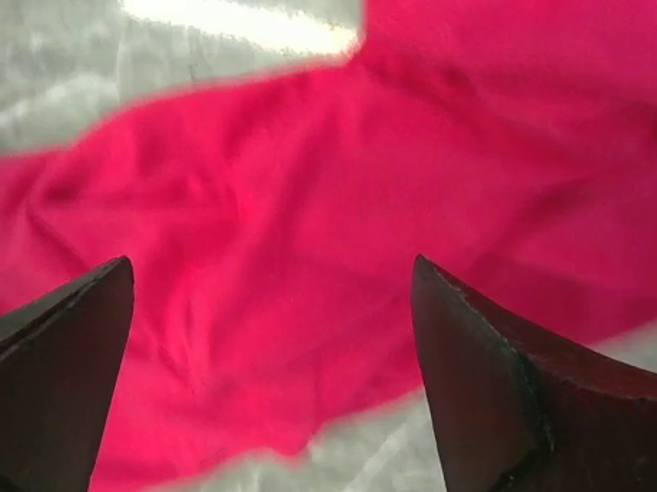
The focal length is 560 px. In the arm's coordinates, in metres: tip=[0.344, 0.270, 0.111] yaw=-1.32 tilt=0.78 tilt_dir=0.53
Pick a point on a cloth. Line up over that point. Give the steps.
Cloth: at (524, 123)
Where the gripper would land: (323, 230)
Gap right in the picture: about 0.068 m
Gap up in the picture: about 0.039 m
Picture right, in the arm's axes = (cos(yaw), sin(yaw)) = (cos(-1.32), sin(-1.32)) = (0.248, -0.969)
Picture up, in the arm's axes = (-sin(yaw), cos(yaw)) = (0.969, 0.248)
Move = gap right * picture right + gap up * picture up = 0.068 * (0.248, -0.969) + 0.039 * (0.969, 0.248) = (0.055, -0.056) m
Target = tip + move = (0.344, 0.270) + (0.055, -0.056) = (0.399, 0.214) m
Length of the move = sqrt(0.055^2 + (-0.056)^2) = 0.078 m
Lined up before the move (within 0.02 m)? 0.078 >= 0.02, so no
